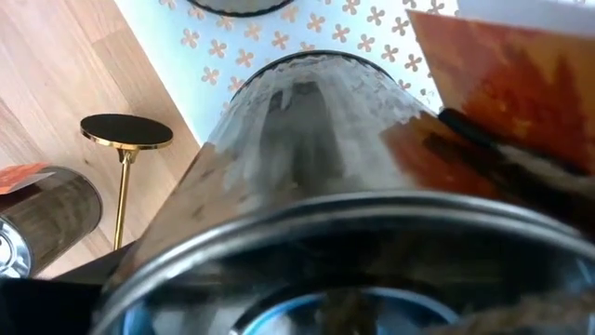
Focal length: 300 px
1. Which way would you flick the orange tag near (19, 176), right or left from the camera's view, to shrink its gap to the gold candlestick near (128, 133)?
a. left
b. right
b. right
2. After a horizontal flip (left swapped with right), which half of the image would the orange tag near (19, 176) be in, left or right?
a. right
b. left
a. right
